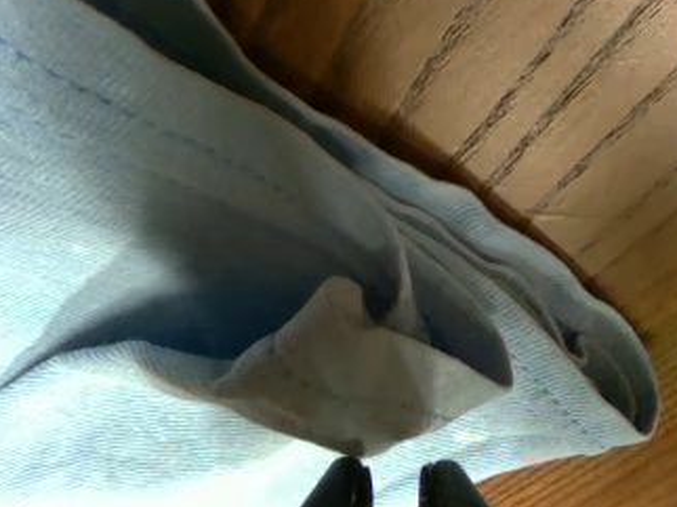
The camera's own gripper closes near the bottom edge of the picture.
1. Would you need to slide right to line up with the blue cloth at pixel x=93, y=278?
No
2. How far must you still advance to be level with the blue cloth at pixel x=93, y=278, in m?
Approx. 0.028m
